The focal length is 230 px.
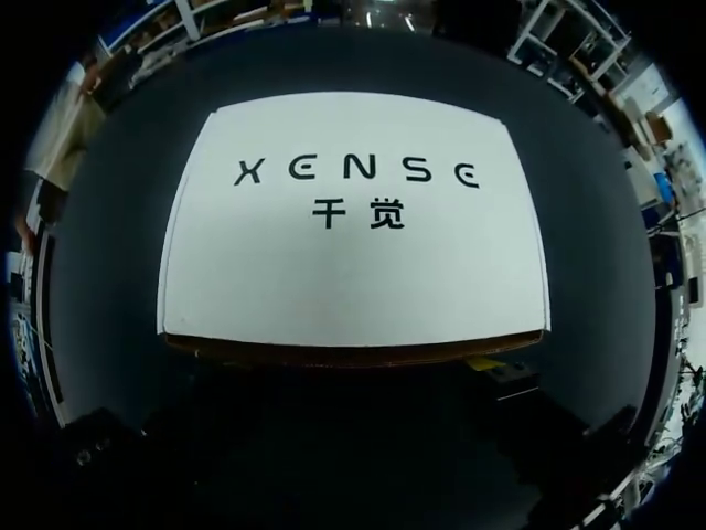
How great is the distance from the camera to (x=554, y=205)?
0.164m

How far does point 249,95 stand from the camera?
0.158 metres

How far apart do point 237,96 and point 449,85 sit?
0.731 feet

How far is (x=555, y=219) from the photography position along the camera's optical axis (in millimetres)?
161

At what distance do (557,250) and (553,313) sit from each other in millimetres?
58

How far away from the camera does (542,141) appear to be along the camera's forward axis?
0.588 feet

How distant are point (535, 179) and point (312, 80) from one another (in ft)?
0.779

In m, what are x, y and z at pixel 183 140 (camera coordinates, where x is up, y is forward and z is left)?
(0.128, 0.146, 0.174)

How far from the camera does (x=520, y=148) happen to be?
0.171 metres

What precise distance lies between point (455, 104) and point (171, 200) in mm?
274

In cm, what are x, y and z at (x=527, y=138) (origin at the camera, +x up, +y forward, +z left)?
(14.8, 17.6, -18.2)

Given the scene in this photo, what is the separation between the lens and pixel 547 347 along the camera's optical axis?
0.463 ft

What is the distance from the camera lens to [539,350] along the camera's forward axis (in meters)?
0.140

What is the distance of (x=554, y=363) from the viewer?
0.139 metres

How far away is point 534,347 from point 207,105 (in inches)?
15.00

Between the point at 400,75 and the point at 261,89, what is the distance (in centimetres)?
14.2

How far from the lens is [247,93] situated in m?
0.159

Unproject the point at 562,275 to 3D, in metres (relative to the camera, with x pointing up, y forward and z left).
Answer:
(-0.002, 0.152, -0.178)
